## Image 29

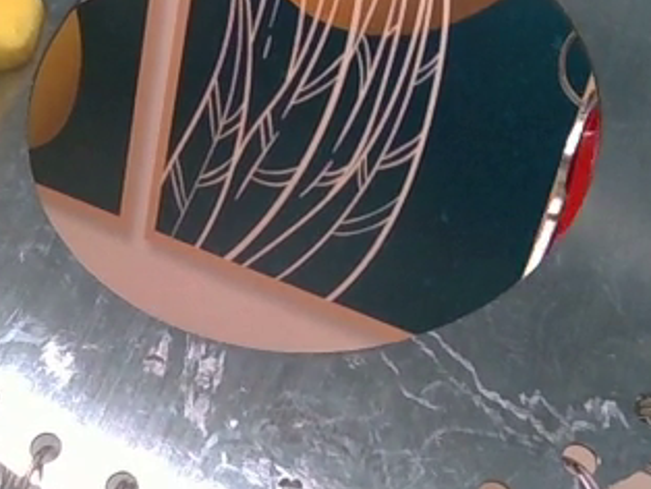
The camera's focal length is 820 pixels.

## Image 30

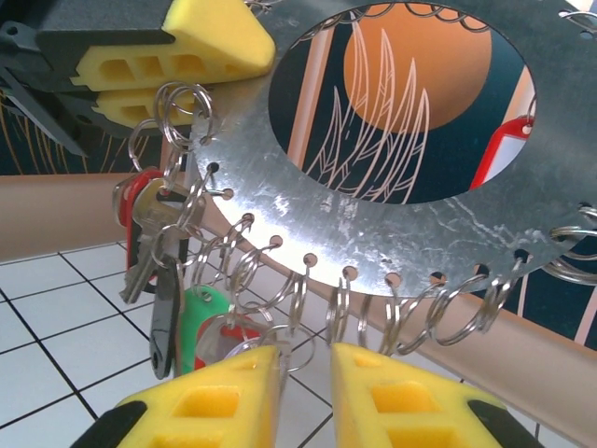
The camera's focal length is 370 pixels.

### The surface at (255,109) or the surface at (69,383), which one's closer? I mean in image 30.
surface at (255,109)

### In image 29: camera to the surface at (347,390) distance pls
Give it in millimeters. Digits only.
101

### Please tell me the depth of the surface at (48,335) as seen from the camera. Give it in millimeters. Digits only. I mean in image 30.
440

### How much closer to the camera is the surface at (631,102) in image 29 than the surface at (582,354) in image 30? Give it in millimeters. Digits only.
352

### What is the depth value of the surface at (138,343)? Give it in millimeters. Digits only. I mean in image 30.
461

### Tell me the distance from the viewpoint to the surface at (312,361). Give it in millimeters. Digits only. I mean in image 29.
102

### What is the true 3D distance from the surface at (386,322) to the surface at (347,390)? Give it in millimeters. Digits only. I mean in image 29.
520

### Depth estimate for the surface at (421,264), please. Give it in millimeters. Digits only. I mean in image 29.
598

